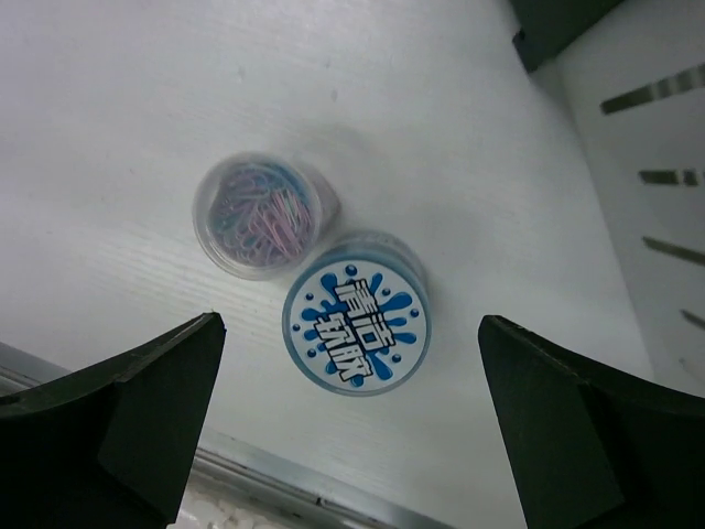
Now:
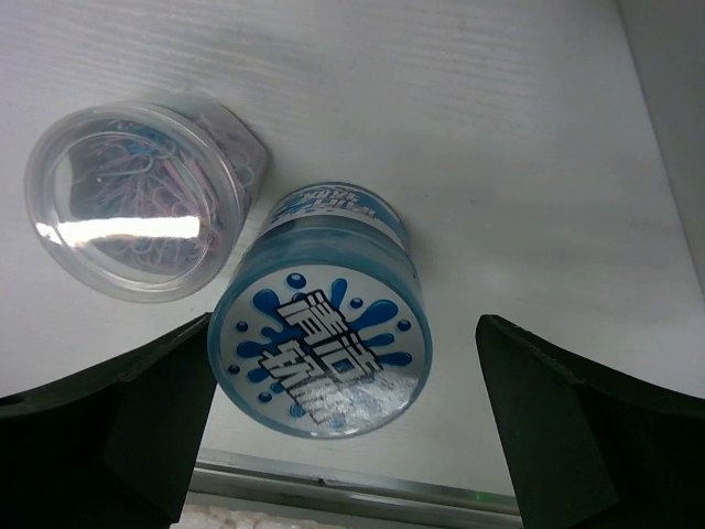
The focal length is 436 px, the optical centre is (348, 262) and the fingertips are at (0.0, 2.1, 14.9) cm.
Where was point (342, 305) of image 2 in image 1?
[377, 292]
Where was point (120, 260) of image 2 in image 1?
[230, 253]
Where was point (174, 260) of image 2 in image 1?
[265, 260]
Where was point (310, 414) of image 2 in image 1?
[339, 373]
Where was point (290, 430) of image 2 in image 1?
[322, 383]
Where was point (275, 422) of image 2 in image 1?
[314, 375]
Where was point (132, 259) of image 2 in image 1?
[237, 255]
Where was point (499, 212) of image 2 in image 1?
[494, 272]
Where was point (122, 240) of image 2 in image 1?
[235, 240]
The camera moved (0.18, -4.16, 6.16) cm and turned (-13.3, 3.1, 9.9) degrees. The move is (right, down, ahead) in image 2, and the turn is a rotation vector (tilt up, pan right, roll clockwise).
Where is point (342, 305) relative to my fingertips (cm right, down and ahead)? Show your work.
Same point in image 1: (377, 292)
Lens distortion: small
Corrected for the turn = (377, 292) rotated by (13.3, -3.1, -9.9) degrees = (350, 187)
Disparity in y = 187 − 305 = -118 px
Pixels from centre = 187 − 262 = -75 px
Depth = (focal length × move down − pixels from centre × move ahead) ÷ disparity = (436 × (-4.16) − (-75) × 6.16) ÷ (-118) = (-1813.76 − (-462)) ÷ (-118) = -1351.76 ÷ (-118) = 11.5 cm
Right of the camera = (x − centre x) × depth ÷ focal length = (342 − 348) × 11.5 ÷ 436 = -0.2 cm
Down from the camera = (y − centre y) × depth ÷ focal length = (305 − 262) × 11.5 ÷ 436 = 1.1 cm
From the fingertips = (right, down, depth) − fingertips = (-0.2, 1.1, 11.5) − (0.0, 2.1, 14.9) = (-0.2, -1.0, -3.4) cm
Is that point where the fingertips would close? no
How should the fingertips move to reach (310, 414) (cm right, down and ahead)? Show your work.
Same point in image 1: (339, 373)
Lens distortion: small
Corrected for the turn = (339, 373) rotated by (13.3, -3.1, -9.9) degrees = (326, 272)
Disparity in y = 272 − 414 = -142 px
Pixels from centre = 272 − 262 = 10 px
Depth = (focal length × move down − pixels from centre × move ahead) ÷ disparity = (436 × (-4.16) − 10 × 6.16) ÷ (-142) = (-1813.76 − 61.6) ÷ (-142) = -1875.36 ÷ (-142) = 13.2 cm
Right of the camera = (x − centre x) × depth ÷ focal length = (310 − 348) × 13.2 ÷ 436 = -1.2 cm
Down from the camera = (y − centre y) × depth ÷ focal length = (414 − 262) × 13.2 ÷ 436 = 4.6 cm
From the fingertips = (right, down, depth) − fingertips = (-1.2, 4.6, 13.2) − (0.0, 2.1, 14.9) = (-1.2, 2.5, -1.7) cm
Is that point where the fingertips would close? maybe
